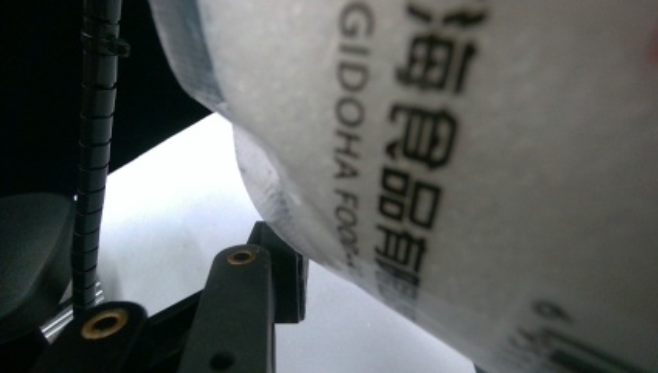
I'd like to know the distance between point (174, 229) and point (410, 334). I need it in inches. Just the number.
7.5
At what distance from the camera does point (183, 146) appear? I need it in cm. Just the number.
33.2
